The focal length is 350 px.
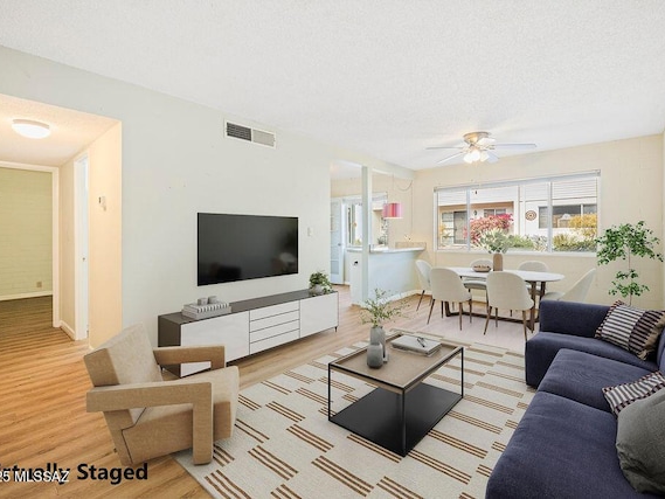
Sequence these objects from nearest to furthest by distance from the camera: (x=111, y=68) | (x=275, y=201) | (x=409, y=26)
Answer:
1. (x=409, y=26)
2. (x=111, y=68)
3. (x=275, y=201)

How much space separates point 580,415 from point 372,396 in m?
1.45

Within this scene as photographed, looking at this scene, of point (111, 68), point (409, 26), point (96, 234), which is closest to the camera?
point (409, 26)

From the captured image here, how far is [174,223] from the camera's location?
361 centimetres

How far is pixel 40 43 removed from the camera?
103 inches

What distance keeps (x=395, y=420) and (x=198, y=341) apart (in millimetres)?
1904

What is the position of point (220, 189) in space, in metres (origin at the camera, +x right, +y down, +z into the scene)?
(-1.28, -0.68, 3.98)

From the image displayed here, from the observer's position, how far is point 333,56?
2754 millimetres

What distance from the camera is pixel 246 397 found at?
9.41ft

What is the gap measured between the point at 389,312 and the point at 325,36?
6.82ft

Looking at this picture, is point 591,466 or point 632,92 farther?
point 632,92

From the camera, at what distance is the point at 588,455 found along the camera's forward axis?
145cm

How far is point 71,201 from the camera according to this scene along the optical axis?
4.64 metres

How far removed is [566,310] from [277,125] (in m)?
3.79

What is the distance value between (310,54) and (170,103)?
1.69 meters

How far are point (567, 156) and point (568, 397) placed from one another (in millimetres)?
5000

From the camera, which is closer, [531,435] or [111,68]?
[531,435]

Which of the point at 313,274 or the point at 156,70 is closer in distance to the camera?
the point at 156,70

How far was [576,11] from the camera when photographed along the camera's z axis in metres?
2.16

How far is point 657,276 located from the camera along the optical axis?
489 cm

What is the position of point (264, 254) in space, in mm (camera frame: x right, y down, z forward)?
(-854, 59, 4396)

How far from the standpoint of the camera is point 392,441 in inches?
87.0

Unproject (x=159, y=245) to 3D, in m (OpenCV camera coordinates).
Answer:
(-1.72, -0.04, 3.49)
